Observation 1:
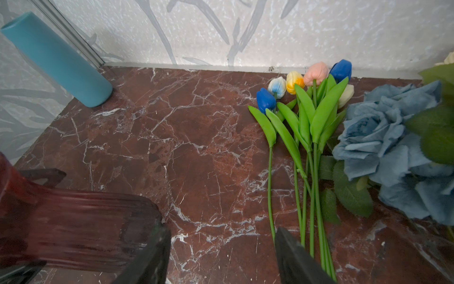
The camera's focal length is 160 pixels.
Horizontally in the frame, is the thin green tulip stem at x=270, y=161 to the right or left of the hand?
right
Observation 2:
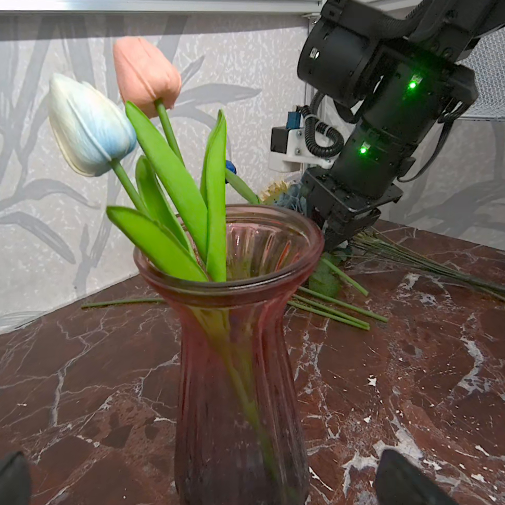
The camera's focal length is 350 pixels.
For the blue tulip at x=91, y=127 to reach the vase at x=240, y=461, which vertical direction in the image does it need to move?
down
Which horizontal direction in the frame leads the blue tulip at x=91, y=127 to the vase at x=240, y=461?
right
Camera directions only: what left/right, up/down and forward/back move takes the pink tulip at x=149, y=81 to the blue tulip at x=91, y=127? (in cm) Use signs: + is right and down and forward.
(-2.2, +3.3, -2.7)
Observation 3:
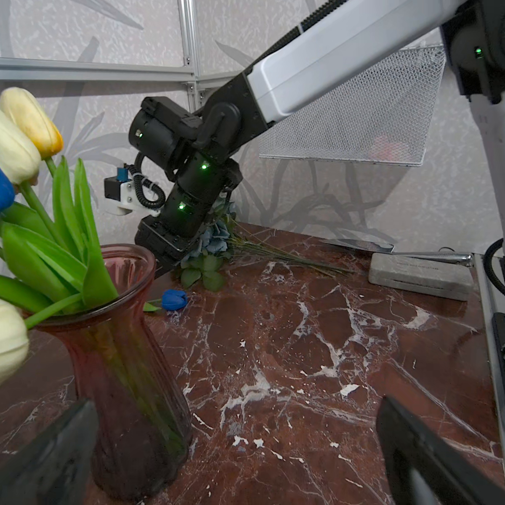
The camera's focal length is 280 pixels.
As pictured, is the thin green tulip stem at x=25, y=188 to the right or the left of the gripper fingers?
left
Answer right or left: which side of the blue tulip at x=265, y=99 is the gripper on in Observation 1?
left
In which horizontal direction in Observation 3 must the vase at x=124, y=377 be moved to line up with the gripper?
right
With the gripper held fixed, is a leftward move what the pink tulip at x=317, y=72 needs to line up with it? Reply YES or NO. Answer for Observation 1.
YES
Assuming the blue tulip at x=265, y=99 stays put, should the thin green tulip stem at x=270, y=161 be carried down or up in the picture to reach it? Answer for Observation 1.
up
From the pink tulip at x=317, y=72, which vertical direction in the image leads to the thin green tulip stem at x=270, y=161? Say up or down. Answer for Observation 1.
down
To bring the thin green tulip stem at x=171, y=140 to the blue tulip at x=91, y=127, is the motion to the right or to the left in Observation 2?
left
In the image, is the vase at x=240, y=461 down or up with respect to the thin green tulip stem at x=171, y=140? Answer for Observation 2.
down
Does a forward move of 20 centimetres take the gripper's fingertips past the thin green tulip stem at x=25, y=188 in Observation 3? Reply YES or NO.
YES
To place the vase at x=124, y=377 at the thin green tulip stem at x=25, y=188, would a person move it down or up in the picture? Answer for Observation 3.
up
